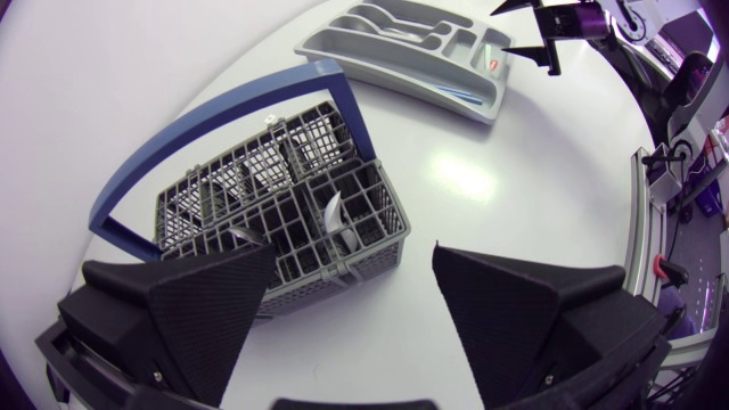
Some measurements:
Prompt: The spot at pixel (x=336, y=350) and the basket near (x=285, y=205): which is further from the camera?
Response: the spot at pixel (x=336, y=350)

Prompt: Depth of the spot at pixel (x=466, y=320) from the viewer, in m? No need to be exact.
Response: 0.07 metres

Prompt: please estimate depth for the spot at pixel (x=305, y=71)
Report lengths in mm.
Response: 121 millimetres

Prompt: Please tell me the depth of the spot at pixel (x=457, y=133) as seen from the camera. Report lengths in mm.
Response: 341 millimetres

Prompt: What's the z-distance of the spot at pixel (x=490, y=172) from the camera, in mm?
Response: 306 millimetres

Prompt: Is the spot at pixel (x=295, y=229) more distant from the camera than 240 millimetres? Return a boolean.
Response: false

